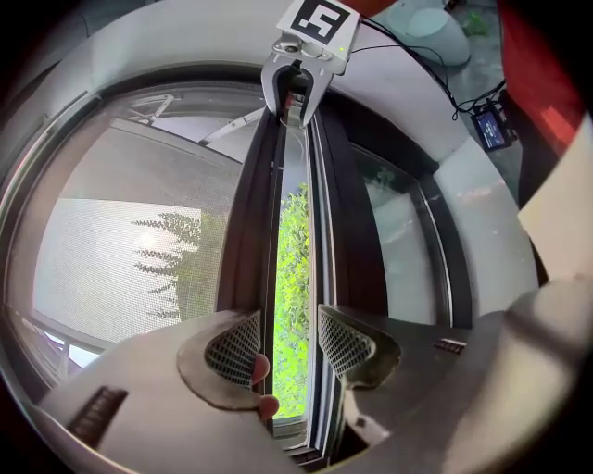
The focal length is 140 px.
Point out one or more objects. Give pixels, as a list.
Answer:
- fine grey mesh insect screen [140,269]

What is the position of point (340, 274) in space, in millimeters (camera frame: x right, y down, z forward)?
(43, 36, 128)

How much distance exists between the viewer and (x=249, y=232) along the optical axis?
0.110 meters

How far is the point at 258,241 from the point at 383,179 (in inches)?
26.50

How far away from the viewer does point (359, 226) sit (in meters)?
0.167

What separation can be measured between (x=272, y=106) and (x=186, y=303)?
481mm

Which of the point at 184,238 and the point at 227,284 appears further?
the point at 184,238

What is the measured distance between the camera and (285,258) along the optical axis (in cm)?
62.6

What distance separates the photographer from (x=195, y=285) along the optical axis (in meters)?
0.335

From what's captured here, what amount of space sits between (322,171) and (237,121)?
0.392m

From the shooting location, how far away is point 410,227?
24.33 inches

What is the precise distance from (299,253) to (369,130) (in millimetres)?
528

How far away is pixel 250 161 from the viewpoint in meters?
0.127

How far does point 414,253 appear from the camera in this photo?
1.946ft

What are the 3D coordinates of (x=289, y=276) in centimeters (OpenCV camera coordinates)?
(-2.3, 16.5, 57.6)

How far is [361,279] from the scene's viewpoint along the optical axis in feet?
0.465

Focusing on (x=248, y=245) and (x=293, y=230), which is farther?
(x=293, y=230)

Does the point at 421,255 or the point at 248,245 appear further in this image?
the point at 421,255
